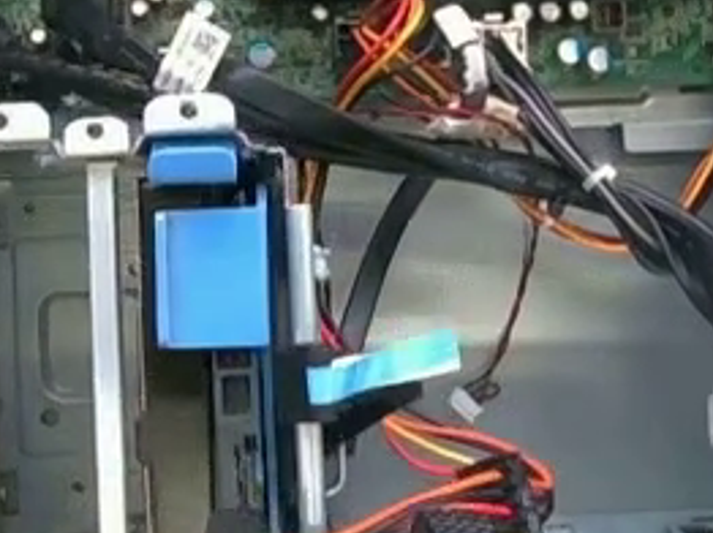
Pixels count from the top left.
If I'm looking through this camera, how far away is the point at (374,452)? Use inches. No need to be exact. 14 in
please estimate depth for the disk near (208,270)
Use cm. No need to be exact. 20 cm
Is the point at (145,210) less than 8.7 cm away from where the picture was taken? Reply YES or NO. NO
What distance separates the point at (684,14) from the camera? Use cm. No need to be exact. 35 cm
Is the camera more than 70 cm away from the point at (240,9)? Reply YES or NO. NO
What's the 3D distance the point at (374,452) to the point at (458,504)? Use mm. 134 mm
